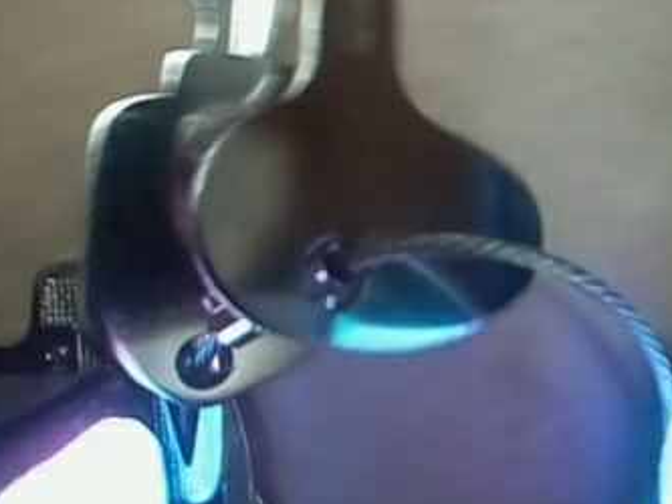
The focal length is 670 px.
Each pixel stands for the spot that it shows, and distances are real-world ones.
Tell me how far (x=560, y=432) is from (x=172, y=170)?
0.05m

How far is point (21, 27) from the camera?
2.37 inches

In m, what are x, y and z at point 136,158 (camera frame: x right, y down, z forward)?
(-0.019, -0.009, 0.062)

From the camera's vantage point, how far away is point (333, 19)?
2.31 inches

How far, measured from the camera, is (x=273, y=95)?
0.200 feet

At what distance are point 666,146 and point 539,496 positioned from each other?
0.122ft

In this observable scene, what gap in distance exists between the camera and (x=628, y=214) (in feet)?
0.20

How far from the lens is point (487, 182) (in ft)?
0.20

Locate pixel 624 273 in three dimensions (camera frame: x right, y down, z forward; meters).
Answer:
(0.028, 0.002, 0.062)

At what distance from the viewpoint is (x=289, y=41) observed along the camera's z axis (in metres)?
0.06

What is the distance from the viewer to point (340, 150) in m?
0.06

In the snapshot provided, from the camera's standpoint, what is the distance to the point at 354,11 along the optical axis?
58 mm

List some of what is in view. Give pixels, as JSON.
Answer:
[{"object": "keys", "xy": [269, 192]}, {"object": "wire ring", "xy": [580, 464]}]

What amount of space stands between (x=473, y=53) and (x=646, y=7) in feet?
0.05
